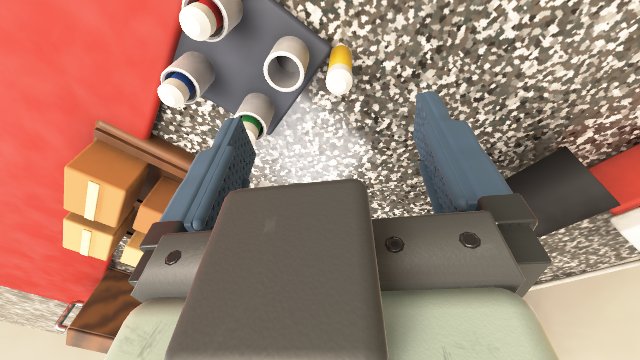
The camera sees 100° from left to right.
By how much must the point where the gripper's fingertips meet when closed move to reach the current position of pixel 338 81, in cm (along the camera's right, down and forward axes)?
(0.8, -3.7, 3.1)

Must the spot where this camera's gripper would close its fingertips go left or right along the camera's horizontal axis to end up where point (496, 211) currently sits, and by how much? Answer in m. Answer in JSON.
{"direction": "right", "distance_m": 0.047}

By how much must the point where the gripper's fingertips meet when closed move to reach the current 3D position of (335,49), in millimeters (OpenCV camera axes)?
(8, -74, 63)

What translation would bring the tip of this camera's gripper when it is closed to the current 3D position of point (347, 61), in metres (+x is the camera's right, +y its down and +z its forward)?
(0.016, -0.057, 0.046)

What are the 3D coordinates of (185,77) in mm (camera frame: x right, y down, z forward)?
(-104, -79, 210)

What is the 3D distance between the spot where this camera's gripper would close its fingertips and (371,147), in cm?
14.5

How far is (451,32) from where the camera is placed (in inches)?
8.22

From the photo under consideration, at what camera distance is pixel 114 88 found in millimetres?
251

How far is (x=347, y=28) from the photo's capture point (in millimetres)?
213

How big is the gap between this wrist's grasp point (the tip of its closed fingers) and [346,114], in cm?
11.7

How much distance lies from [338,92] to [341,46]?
5.3 centimetres

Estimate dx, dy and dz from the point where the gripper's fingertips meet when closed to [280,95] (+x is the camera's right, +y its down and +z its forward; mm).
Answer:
(-41, -47, 94)

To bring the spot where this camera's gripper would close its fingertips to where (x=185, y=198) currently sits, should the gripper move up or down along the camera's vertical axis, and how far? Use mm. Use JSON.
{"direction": "down", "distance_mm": 38}

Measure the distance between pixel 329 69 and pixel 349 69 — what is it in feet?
0.047

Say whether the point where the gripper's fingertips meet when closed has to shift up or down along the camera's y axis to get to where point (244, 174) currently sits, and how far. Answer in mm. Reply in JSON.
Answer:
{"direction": "down", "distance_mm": 27}

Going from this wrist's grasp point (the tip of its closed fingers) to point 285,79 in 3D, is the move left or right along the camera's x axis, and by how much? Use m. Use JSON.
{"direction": "left", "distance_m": 0.033}

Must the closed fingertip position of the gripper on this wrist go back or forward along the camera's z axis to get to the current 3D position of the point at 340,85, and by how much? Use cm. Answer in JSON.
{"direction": "forward", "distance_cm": 3.3}

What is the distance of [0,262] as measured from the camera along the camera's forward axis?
0.550 m

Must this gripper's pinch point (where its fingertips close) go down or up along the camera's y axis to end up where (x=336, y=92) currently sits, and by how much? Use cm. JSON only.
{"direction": "up", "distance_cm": 3.2}
